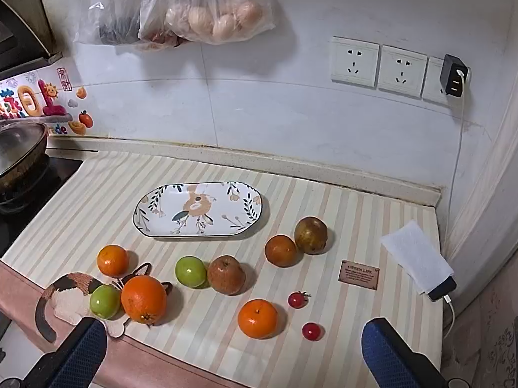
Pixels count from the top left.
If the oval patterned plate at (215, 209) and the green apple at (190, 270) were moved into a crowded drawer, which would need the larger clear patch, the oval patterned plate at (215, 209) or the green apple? the oval patterned plate
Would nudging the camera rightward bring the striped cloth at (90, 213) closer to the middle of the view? no
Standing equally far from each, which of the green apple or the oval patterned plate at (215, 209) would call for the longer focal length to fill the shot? the green apple
